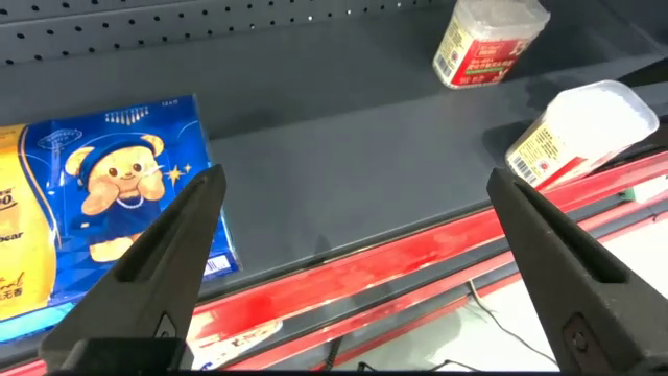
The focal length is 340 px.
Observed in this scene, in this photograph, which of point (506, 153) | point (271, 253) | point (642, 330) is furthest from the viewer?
point (506, 153)

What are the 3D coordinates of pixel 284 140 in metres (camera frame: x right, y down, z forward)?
(-0.048, -0.053, 0.339)

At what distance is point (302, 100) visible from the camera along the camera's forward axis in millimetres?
369

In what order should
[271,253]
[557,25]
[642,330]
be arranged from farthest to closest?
[557,25] > [271,253] > [642,330]

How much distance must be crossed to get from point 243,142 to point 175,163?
91mm

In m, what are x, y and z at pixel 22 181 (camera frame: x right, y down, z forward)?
(-0.211, -0.009, 0.235)

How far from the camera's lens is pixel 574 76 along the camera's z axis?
17.39 inches

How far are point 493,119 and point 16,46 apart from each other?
0.500 metres

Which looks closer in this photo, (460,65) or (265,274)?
(265,274)

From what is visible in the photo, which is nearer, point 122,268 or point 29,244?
point 122,268

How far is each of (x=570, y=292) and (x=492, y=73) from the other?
14.66 inches

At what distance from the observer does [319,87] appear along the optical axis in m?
0.383

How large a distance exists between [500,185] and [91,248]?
233mm

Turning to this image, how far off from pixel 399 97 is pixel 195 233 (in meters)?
0.332

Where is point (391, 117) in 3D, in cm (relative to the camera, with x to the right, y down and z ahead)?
(6.3, -8.2, 37.0)

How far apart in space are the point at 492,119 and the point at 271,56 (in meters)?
0.260

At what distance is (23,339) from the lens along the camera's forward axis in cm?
23.2

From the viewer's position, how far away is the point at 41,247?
21.4cm

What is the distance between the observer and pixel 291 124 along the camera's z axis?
35.1cm

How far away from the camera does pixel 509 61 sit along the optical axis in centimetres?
38.6

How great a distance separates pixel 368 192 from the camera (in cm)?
31.8

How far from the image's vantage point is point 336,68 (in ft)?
1.317

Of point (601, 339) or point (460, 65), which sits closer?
point (601, 339)
